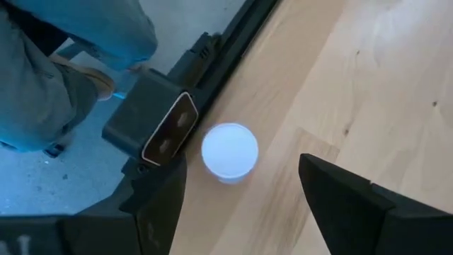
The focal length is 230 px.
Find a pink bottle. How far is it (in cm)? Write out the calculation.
Position in the image: (229, 151)
Edge pixels: (209, 130), (249, 171)
Span in the image = √((249 - 209)² + (171 - 130)²) = 57 px
Physical span ≈ 2.7 cm
Depth = focal length · physical span / span in the image = 230 · 2.7 / 57 = 10.9 cm
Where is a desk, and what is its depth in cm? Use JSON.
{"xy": [368, 78], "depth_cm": 18.3}
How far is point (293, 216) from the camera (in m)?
0.157
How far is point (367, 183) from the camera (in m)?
0.075
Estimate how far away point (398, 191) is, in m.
0.161
